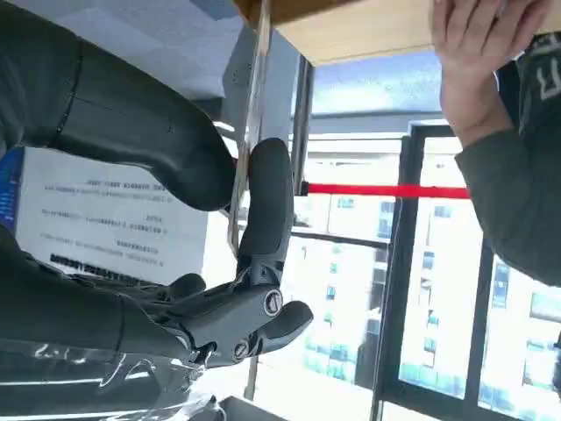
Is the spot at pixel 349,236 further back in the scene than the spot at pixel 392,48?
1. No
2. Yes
2
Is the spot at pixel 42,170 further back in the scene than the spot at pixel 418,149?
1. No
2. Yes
2
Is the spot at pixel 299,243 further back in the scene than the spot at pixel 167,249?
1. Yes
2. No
1
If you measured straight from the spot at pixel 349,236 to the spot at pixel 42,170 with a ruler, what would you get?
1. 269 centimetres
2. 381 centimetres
2
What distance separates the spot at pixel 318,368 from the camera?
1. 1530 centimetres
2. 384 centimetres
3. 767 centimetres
2
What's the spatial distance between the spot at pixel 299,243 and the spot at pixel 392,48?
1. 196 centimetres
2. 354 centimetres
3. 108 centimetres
2
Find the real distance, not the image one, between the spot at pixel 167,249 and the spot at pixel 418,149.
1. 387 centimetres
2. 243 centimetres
2
